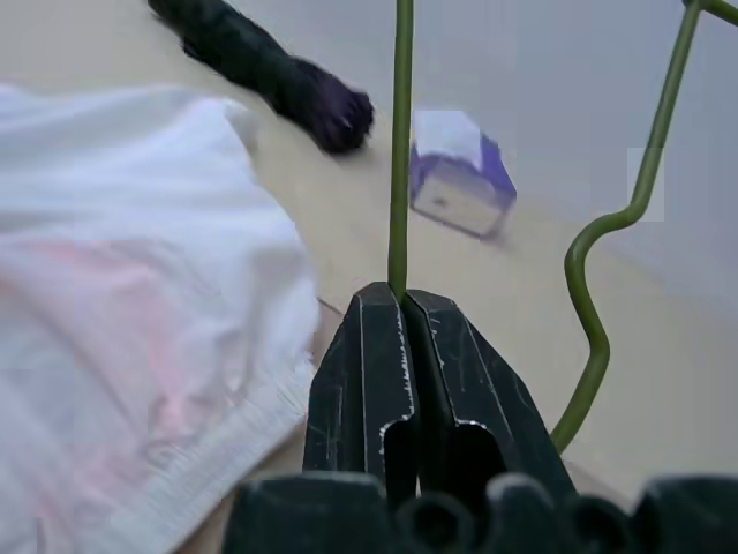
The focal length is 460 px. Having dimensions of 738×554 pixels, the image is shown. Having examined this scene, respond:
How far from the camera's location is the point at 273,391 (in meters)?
0.221

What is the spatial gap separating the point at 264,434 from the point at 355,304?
15.3 cm

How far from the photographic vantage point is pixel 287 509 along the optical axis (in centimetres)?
4.6

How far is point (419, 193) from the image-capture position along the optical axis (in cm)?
44.6

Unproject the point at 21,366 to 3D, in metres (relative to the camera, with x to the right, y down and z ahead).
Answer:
(-0.143, 0.038, 0.187)

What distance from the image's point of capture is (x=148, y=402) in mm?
194

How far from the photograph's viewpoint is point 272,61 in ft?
1.511

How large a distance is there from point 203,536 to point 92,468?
0.165 ft

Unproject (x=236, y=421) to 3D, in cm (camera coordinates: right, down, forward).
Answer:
(-5.8, 6.6, 20.5)

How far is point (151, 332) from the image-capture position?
21.4 centimetres

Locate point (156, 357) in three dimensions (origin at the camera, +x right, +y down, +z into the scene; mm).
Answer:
(-96, 38, 208)

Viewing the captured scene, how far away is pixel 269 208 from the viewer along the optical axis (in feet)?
1.066

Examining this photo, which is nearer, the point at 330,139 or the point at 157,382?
the point at 157,382

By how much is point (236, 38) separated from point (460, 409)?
1.670ft

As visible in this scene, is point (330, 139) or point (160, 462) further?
point (330, 139)

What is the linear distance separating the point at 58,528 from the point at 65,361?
0.222 ft

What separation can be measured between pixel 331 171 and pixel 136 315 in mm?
275

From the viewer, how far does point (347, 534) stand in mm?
45

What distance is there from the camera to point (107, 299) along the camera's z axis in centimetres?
21.6

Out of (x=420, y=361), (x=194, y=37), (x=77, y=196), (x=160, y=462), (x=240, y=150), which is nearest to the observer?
(x=420, y=361)

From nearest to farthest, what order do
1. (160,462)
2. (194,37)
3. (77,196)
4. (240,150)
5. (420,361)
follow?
(420,361)
(160,462)
(77,196)
(240,150)
(194,37)

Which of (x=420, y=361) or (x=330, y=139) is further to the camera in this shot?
(x=330, y=139)

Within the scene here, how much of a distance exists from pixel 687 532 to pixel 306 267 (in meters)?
0.276
